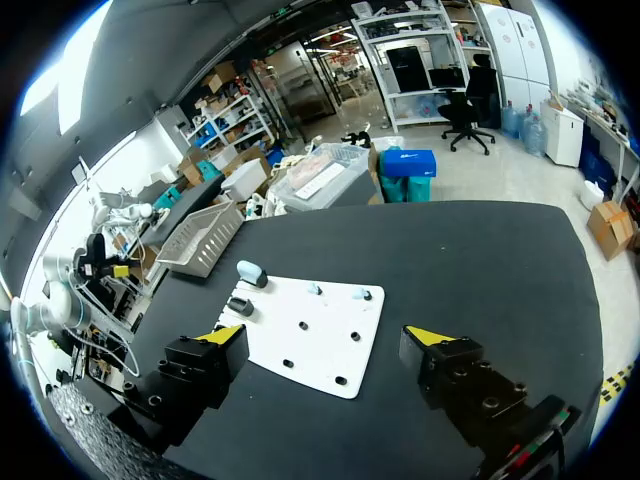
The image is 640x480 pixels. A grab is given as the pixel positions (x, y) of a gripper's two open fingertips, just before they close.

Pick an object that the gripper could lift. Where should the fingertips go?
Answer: [[235, 323], [253, 295]]

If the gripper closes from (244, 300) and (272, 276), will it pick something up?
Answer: No

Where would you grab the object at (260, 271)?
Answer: [[248, 292], [261, 263]]

